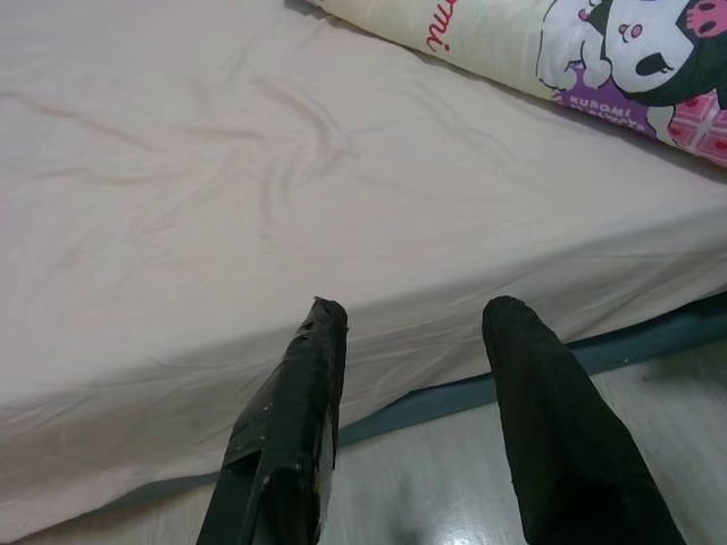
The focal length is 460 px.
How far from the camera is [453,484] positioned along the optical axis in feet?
2.315

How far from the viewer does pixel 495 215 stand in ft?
1.386

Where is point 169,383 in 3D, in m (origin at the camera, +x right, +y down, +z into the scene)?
(-0.188, 0.104, 0.428)

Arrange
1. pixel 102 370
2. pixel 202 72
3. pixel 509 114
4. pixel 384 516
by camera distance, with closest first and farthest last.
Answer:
1. pixel 102 370
2. pixel 509 114
3. pixel 202 72
4. pixel 384 516

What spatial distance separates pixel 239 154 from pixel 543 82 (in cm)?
32.8

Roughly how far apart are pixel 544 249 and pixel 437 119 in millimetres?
184

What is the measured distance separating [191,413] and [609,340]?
18.45 inches

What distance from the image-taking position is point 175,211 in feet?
1.577

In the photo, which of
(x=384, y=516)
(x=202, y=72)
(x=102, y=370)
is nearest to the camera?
(x=102, y=370)

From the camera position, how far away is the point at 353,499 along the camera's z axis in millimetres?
715

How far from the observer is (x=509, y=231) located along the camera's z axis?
414 mm

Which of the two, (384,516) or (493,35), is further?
(384,516)

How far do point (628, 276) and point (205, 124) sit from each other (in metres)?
0.490

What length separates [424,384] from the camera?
50.4 cm

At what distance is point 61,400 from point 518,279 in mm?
426

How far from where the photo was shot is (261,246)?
0.442 m

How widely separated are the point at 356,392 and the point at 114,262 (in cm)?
27.7

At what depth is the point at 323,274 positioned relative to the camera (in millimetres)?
416

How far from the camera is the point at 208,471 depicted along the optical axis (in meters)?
0.511

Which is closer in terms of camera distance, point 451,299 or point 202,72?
point 451,299

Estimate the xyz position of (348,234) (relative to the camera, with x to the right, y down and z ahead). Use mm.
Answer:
(-21, -36, 433)

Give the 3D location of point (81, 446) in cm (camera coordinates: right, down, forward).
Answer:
(-29.0, 17.4, 45.6)

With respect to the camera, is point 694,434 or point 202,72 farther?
point 694,434
